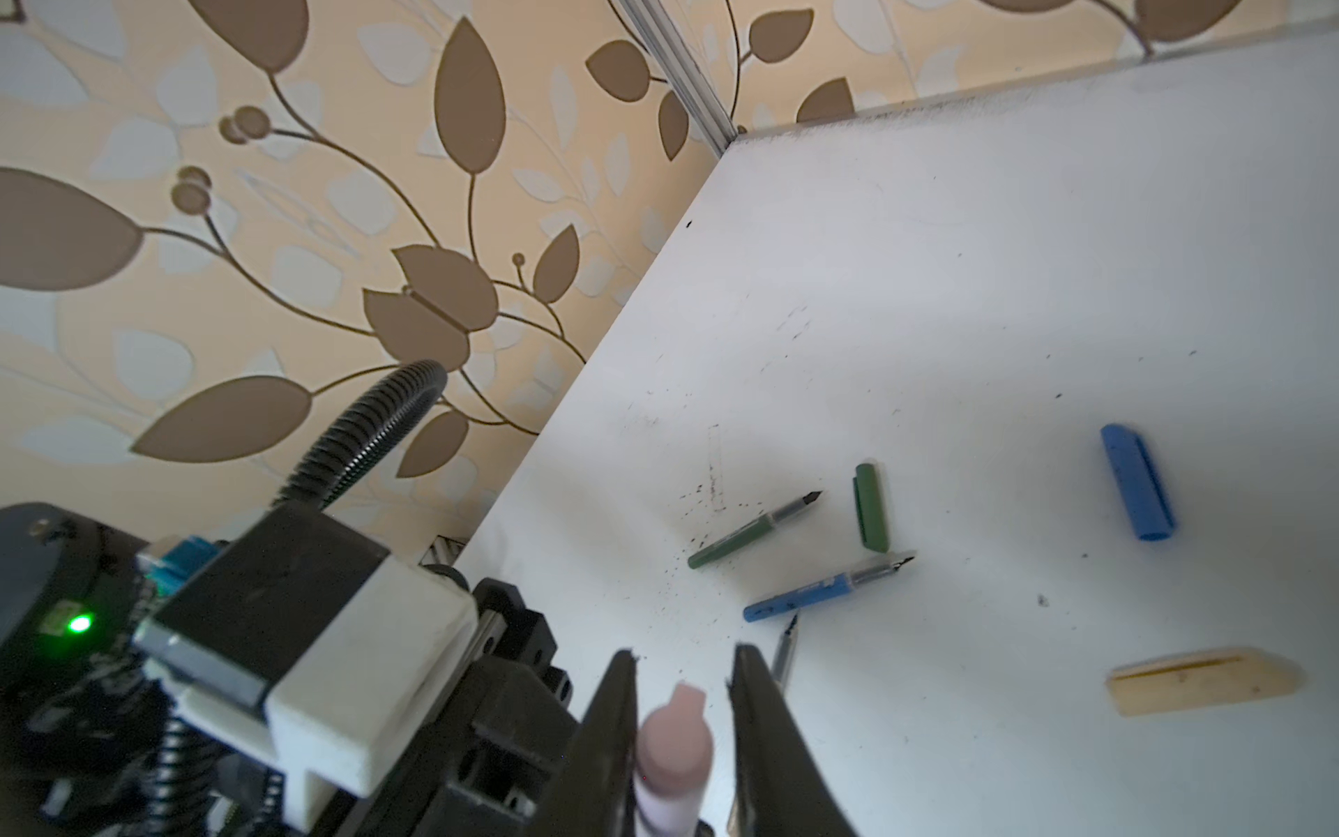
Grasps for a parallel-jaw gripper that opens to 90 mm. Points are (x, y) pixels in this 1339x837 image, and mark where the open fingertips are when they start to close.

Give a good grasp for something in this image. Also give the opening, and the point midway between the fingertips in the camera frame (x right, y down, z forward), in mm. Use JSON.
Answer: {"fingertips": [[811, 566], [824, 621]], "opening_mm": 35, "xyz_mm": [89, 118, 316]}

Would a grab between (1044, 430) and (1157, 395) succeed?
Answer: No

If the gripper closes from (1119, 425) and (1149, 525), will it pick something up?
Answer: No

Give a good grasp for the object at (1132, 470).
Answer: [[1089, 486], [1188, 476]]

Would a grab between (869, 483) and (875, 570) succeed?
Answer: No

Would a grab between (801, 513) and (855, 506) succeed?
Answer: No

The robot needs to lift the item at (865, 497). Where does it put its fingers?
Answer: [[840, 518], [900, 504]]

